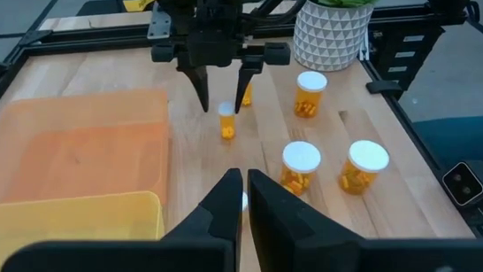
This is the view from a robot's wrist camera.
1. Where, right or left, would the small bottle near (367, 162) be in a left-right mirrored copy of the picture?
left
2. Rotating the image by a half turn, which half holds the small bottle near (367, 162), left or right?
left
